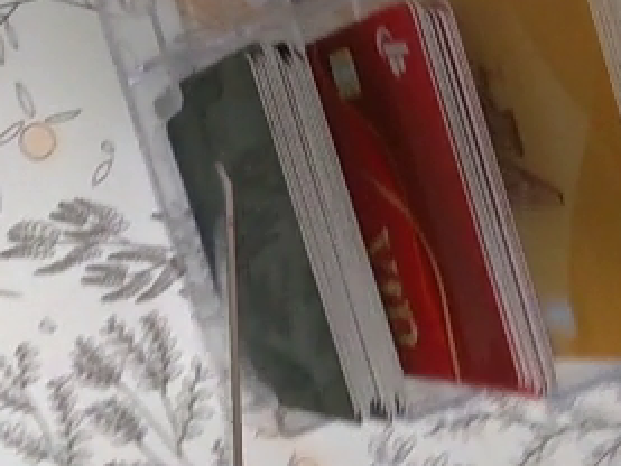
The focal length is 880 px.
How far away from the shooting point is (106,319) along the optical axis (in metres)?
0.233

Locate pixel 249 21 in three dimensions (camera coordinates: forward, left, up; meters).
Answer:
(0.247, 0.017, 0.060)

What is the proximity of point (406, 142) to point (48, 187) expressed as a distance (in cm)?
9.7

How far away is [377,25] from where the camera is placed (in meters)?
0.188

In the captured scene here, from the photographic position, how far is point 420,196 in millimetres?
195

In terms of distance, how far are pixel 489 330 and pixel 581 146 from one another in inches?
1.67

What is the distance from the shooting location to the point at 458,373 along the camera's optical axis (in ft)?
0.665

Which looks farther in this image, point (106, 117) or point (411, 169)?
point (106, 117)

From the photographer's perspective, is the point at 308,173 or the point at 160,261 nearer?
the point at 308,173

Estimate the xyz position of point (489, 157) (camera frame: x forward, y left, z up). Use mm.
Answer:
(186, -37, 16)

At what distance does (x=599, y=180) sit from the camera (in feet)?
0.593

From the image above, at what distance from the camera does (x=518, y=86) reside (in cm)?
18.7

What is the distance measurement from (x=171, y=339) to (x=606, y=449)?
148 millimetres

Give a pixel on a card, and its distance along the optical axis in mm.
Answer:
(292, 265), 199 mm

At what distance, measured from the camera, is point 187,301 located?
241 mm

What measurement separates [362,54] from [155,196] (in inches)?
2.94

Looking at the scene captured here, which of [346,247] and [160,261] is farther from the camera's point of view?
[160,261]

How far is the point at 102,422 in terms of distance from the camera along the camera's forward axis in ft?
0.762
